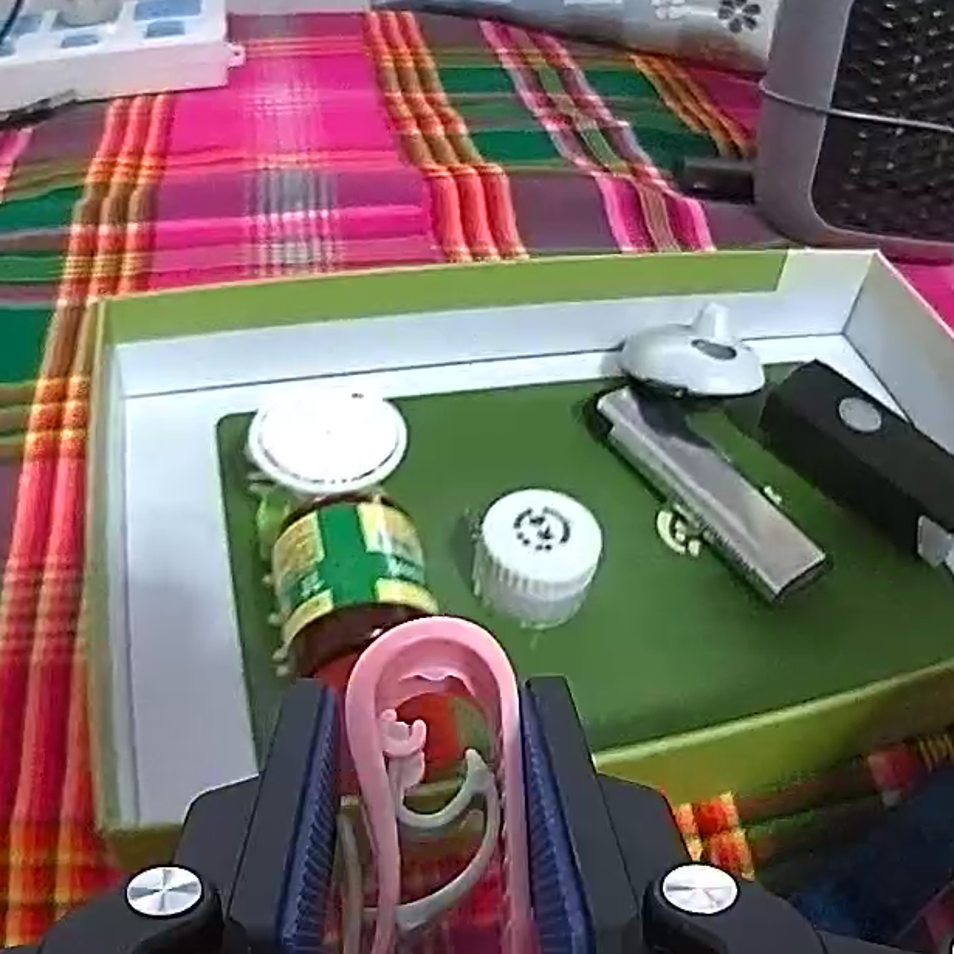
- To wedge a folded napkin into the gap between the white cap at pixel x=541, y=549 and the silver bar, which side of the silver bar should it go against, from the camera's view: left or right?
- Left
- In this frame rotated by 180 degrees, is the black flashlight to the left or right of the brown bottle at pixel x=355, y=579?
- Left
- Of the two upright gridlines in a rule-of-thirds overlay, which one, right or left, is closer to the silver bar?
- Right
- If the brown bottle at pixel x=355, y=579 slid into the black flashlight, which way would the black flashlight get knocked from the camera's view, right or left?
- Right
